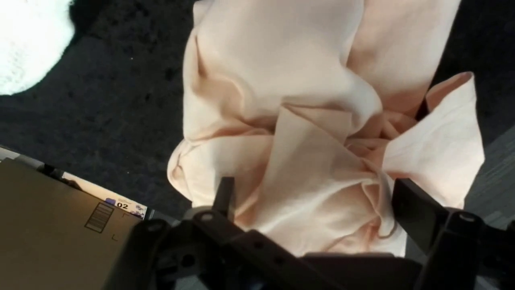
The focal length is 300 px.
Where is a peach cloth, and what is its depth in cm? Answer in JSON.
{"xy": [305, 141], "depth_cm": 15.8}
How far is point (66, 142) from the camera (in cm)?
23.3
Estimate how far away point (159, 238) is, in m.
0.100
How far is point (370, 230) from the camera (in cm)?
16.8
